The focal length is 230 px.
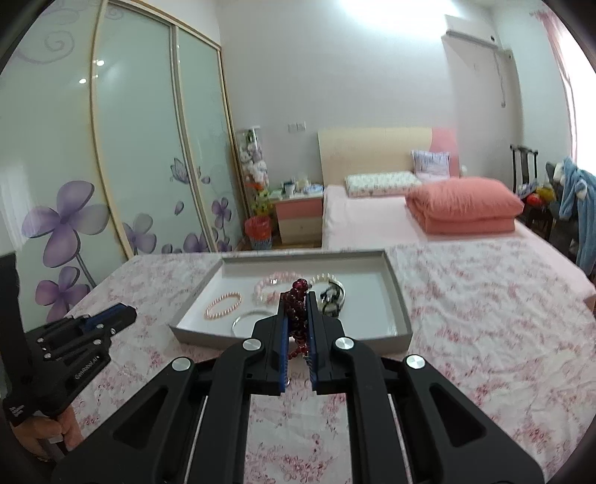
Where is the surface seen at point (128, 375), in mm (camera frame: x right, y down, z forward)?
(-247, 195, 224)

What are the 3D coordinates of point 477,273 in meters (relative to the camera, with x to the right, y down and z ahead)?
(0.332, 0.058, 0.326)

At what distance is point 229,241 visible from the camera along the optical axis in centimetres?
207.6

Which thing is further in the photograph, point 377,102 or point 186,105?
point 377,102

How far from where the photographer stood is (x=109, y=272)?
0.779 m

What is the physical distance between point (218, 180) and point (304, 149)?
898 millimetres

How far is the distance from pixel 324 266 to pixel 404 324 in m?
0.195

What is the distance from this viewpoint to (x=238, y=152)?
2178mm

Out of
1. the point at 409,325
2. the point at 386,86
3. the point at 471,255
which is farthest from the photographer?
the point at 386,86

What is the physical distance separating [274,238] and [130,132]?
1664 millimetres

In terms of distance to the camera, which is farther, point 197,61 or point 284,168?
point 284,168

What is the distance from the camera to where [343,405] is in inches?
7.40

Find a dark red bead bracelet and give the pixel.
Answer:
(296,312)

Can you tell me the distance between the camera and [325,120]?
6.617 feet

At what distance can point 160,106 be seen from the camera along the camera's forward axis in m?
1.128

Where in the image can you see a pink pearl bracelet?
(222, 306)

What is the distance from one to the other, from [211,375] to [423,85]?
2647 mm

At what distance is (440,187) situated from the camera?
112.5 cm

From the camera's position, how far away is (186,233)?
1.482m
